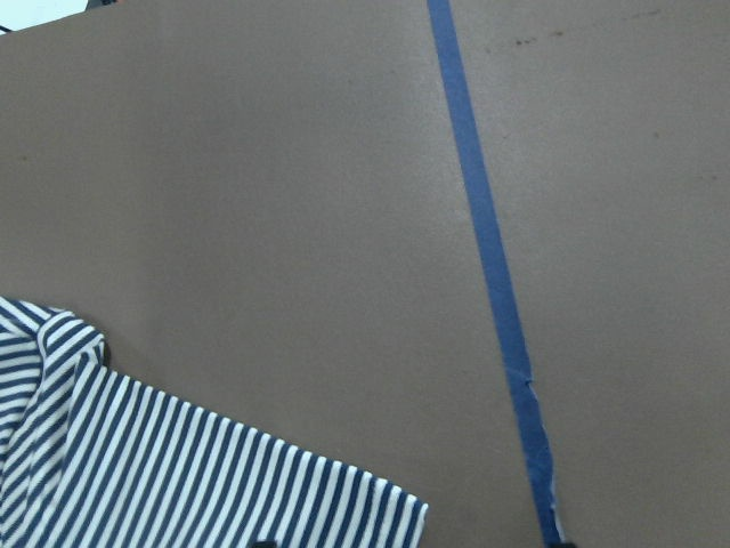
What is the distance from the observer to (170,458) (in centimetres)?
21.9

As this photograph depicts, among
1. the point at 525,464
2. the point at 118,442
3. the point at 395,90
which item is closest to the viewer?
the point at 525,464

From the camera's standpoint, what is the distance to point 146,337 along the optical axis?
0.23 metres

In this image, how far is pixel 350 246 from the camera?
231 millimetres

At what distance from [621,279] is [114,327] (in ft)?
0.72

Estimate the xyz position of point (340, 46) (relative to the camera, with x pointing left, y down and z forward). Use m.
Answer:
(0.013, -0.109, 0.255)

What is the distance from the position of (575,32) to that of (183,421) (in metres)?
0.24

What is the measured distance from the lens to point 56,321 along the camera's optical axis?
22.7 centimetres

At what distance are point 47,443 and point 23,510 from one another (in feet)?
0.09

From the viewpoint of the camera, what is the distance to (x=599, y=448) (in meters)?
0.20

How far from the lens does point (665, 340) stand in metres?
0.20

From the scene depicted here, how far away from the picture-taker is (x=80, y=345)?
22.8 cm

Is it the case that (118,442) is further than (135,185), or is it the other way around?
(135,185)

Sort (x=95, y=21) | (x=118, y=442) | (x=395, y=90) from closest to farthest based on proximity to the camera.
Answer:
(x=118, y=442) → (x=395, y=90) → (x=95, y=21)

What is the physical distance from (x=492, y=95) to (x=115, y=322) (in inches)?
7.83

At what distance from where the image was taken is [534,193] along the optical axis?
225mm

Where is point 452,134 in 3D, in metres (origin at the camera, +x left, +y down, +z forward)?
(-0.038, -0.062, 0.236)

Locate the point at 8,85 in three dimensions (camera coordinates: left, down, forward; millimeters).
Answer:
(190, -99, 278)

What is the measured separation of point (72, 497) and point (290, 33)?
0.23 metres

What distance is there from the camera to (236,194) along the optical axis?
0.24m

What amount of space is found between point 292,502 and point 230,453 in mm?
32

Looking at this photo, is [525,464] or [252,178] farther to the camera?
[252,178]
